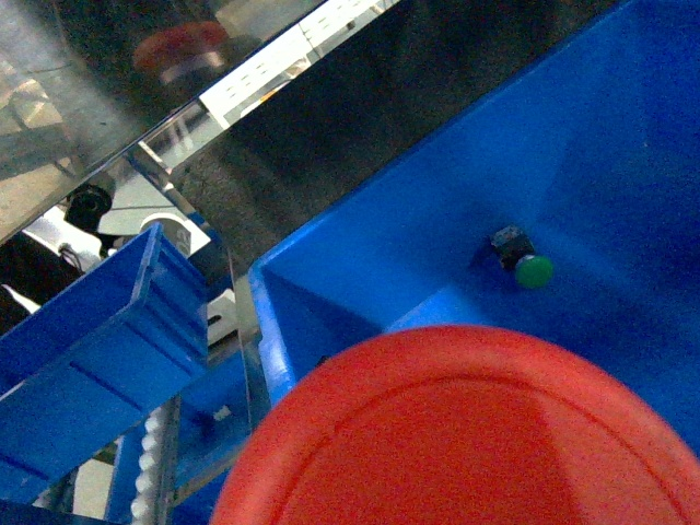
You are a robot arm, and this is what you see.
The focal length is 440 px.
the red cap at pixel (470,439)/the green button at pixel (533,270) closer to camera: red cap
the green button at pixel (533,270) aperture needed (centimetres): 3.9
